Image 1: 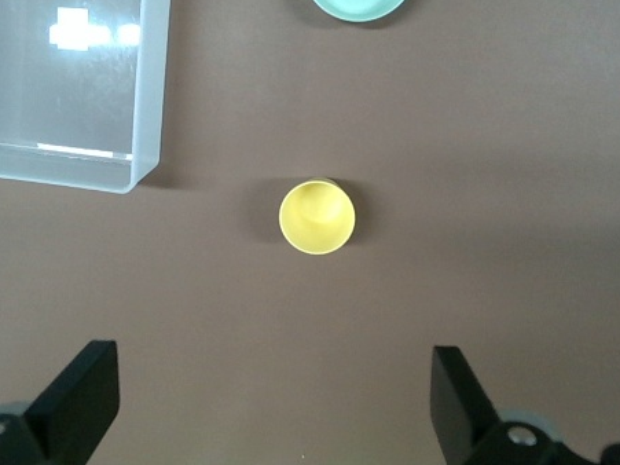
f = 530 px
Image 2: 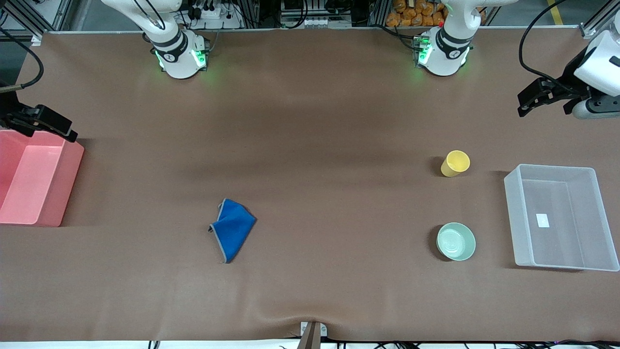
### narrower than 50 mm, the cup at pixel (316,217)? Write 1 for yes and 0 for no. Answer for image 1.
0

